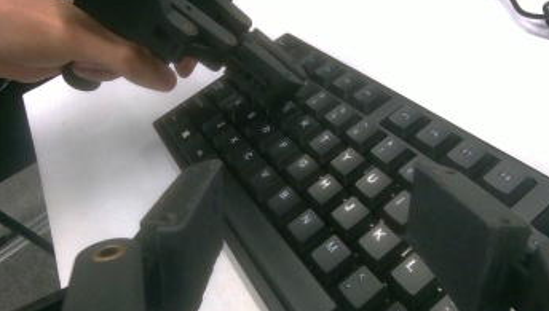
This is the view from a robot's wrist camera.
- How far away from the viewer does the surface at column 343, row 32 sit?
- 29.0 cm.
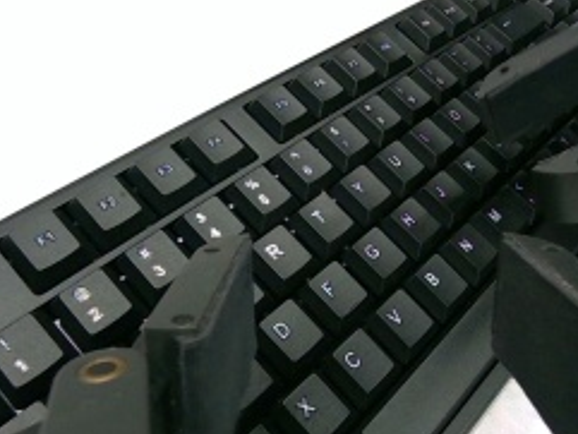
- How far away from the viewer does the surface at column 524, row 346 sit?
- 8.7 cm.
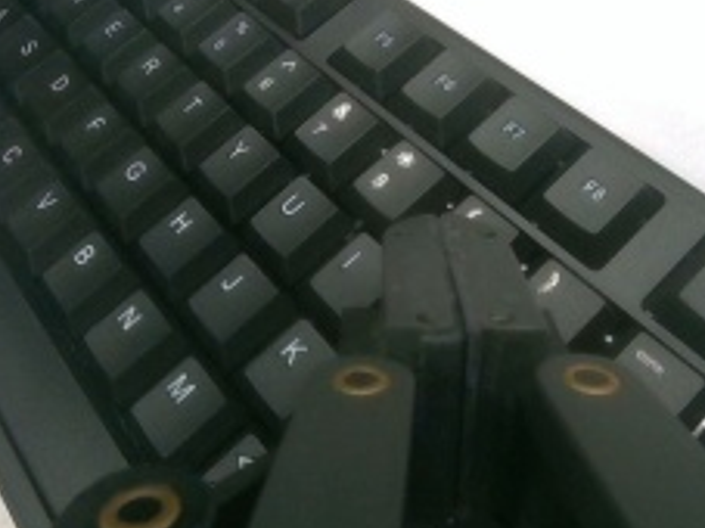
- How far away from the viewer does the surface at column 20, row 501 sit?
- 12.6 cm.
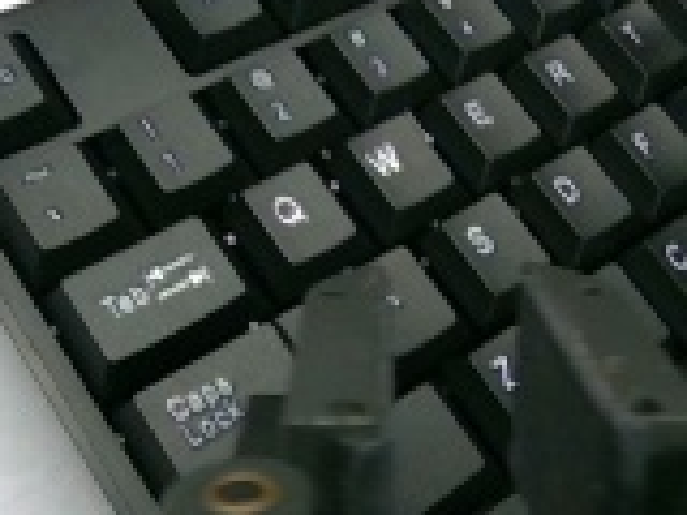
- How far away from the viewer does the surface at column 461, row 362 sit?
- 13.3 cm.
